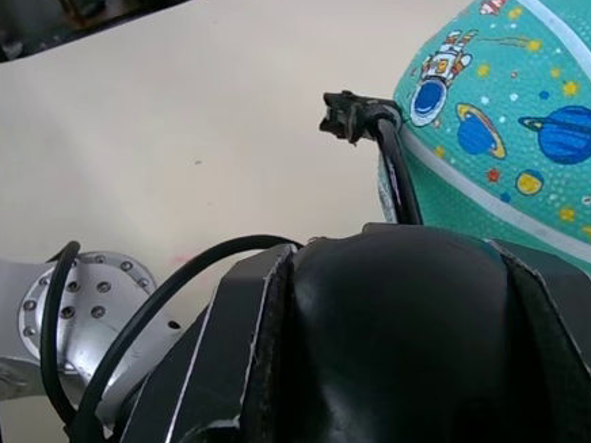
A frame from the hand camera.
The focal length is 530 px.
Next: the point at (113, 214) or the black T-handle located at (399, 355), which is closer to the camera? The black T-handle located at (399, 355).
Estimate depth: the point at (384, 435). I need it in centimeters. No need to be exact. ~6 cm.
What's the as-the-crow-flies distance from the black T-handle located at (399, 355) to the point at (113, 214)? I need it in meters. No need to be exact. ~0.39 m.
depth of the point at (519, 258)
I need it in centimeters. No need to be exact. ~8 cm.
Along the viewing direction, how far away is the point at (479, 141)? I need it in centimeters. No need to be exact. ~18 cm.
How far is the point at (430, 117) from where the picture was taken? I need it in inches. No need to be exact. ~8 in.
